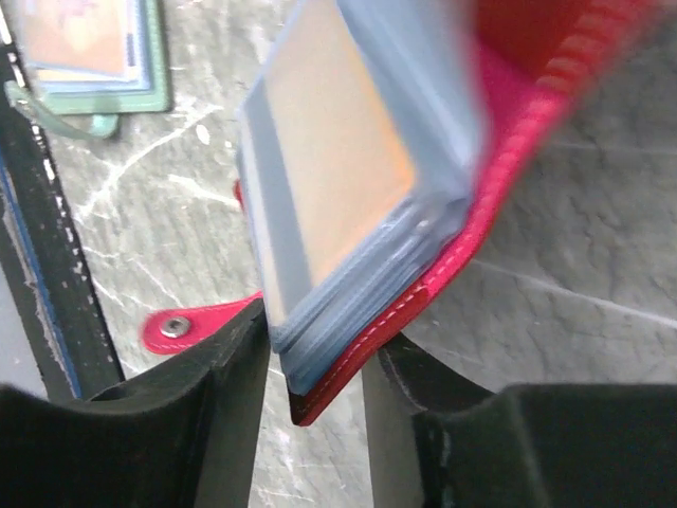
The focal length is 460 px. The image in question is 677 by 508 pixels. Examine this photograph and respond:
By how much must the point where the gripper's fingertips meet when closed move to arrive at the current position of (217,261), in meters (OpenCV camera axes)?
(-0.048, -0.014, 0.063)

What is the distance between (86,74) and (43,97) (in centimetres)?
5.6

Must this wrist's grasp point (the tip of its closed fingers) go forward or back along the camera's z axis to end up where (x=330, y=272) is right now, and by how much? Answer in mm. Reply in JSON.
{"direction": "back", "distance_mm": 51}

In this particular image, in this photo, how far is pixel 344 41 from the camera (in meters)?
0.113

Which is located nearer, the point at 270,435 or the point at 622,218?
the point at 622,218

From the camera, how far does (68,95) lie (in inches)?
9.10

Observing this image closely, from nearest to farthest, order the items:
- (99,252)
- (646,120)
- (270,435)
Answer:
(646,120) < (270,435) < (99,252)

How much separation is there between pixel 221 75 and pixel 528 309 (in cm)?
14.2

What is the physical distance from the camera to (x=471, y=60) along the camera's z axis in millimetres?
94

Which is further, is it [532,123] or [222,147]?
[222,147]

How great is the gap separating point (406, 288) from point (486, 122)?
3.6 cm

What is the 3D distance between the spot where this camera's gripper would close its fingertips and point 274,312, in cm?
3.7

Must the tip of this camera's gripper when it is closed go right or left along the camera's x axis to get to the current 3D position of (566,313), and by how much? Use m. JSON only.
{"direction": "right", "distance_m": 0.074}

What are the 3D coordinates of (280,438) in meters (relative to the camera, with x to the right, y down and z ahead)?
(-0.028, 0.089, 0.221)

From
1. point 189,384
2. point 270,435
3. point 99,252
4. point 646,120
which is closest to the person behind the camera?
point 189,384

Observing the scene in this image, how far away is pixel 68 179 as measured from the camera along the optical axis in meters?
0.267

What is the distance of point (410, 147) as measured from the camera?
8.9cm

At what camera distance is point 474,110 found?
89mm

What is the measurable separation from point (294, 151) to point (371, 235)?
43 mm

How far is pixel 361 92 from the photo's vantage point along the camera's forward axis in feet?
0.342

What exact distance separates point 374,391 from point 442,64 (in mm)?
70

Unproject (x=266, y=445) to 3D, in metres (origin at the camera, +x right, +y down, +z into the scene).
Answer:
(-0.036, 0.095, 0.229)

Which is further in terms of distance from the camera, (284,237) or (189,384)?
(284,237)

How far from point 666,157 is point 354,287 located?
0.273 ft

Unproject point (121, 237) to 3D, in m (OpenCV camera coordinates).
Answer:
(-0.121, -0.009, 0.252)

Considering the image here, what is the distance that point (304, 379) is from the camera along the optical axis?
11.2 centimetres

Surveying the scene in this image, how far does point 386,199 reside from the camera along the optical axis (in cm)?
9.0
